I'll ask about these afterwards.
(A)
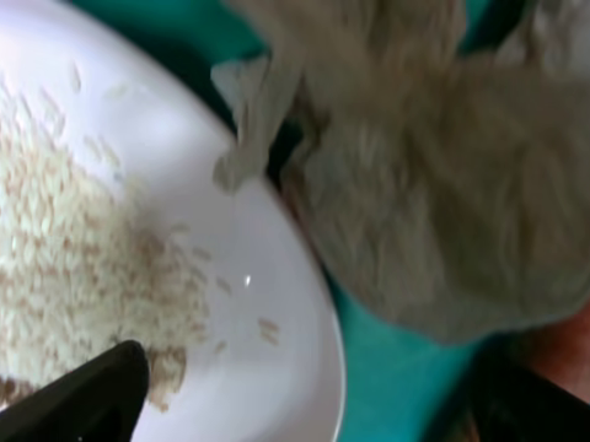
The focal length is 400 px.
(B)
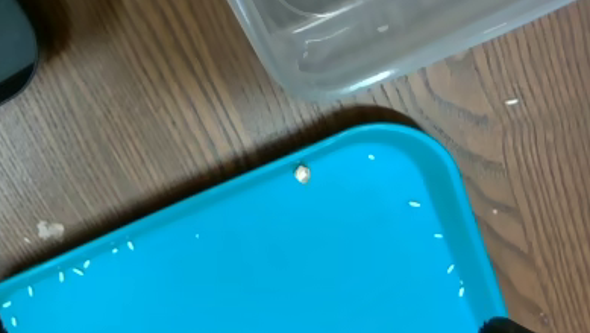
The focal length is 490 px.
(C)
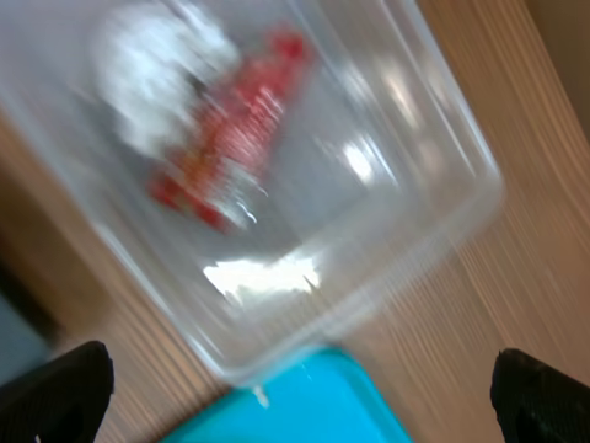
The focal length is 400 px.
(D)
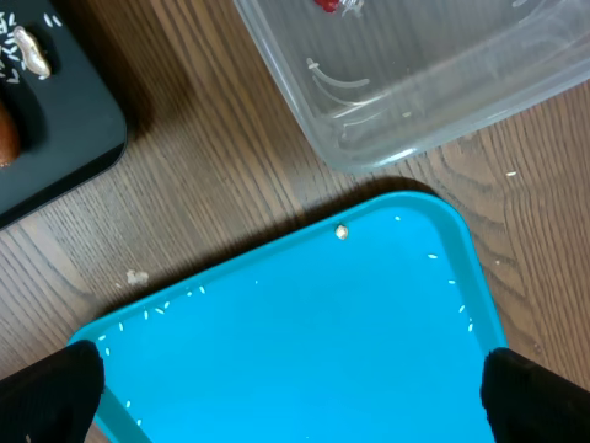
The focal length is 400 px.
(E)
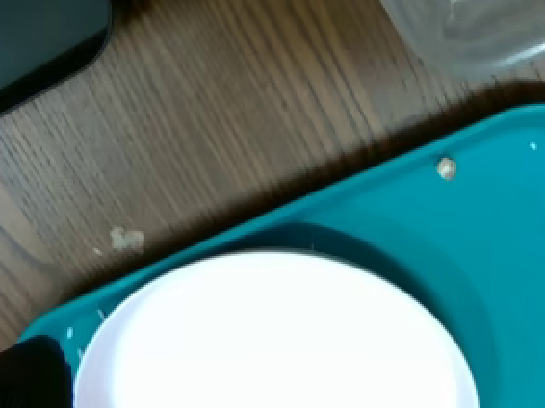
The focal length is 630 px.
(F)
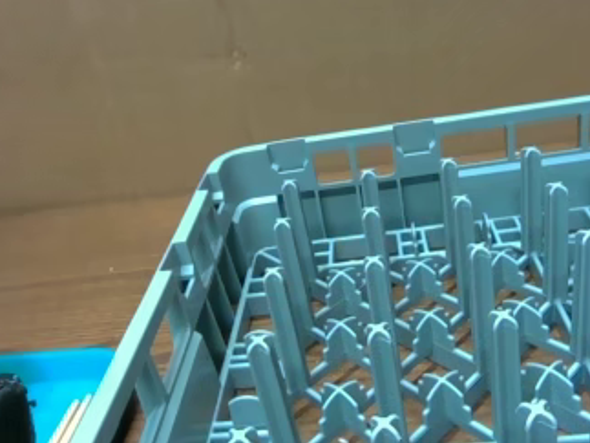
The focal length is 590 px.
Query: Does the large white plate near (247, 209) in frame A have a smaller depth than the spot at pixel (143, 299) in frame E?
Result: Yes.
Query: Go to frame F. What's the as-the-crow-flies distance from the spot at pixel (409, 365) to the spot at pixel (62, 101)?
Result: 46.8 cm.
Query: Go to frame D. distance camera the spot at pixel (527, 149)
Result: 26.1 cm.
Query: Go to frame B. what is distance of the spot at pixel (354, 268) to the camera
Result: 29.6 cm.
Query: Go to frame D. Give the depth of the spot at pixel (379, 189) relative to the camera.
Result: 26.6 cm.
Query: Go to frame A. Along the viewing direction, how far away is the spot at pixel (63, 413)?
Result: 6.5 cm.
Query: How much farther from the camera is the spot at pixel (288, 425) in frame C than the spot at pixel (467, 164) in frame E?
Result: 4.9 cm.
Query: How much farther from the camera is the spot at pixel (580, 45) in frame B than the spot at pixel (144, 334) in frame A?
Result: 15.1 cm.
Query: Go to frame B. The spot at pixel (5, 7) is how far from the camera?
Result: 22.3 cm.
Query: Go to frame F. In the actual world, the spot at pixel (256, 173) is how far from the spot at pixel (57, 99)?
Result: 29.8 cm.
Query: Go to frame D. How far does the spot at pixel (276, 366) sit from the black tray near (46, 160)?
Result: 21.2 cm.
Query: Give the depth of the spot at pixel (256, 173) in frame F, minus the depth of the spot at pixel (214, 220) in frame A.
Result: 35.8 cm.
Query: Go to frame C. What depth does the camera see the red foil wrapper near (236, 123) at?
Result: 25.8 cm.
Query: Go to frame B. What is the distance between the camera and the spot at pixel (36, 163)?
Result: 25.2 cm.
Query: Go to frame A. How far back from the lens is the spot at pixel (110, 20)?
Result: 9.1 cm.
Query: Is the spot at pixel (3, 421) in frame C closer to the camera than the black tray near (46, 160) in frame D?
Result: Yes.
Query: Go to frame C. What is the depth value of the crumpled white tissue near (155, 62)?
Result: 25.0 cm.
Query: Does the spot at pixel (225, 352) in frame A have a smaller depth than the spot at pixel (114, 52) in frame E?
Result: Yes.
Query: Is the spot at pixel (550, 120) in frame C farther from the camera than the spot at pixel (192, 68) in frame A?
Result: Yes.
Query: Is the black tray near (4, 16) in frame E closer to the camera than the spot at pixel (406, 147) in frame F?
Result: Yes.
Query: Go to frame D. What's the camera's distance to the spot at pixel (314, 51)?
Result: 23.4 cm.
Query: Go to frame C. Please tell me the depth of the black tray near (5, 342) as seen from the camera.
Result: 26.2 cm.
